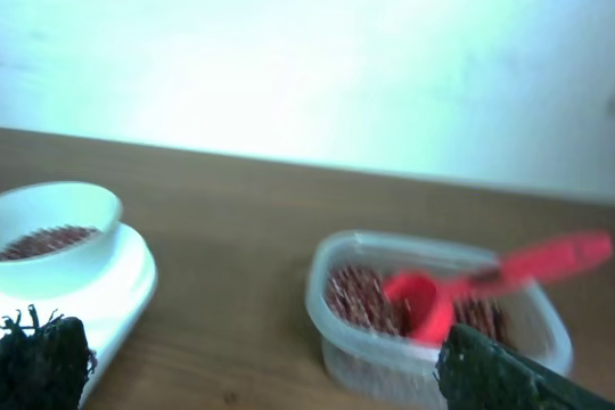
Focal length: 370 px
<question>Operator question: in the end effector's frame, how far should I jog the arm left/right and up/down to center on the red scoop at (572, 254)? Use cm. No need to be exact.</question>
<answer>It's 15 centimeters to the right and 3 centimeters down in the gripper's frame.</answer>
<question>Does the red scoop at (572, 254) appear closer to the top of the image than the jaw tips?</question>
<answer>Yes.</answer>
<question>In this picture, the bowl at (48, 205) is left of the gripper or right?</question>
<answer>Left, I think.</answer>
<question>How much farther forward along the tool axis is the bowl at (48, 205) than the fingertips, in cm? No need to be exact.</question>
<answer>24 centimeters ahead.</answer>
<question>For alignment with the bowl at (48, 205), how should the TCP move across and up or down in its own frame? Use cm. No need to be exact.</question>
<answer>The in-plane displacement from the gripper axis to the bowl at (48, 205) amounts to 21 centimeters to the left and 7 centimeters down.</answer>
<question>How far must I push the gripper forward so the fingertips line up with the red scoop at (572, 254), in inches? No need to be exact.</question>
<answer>3 inches in the pointing direction.</answer>
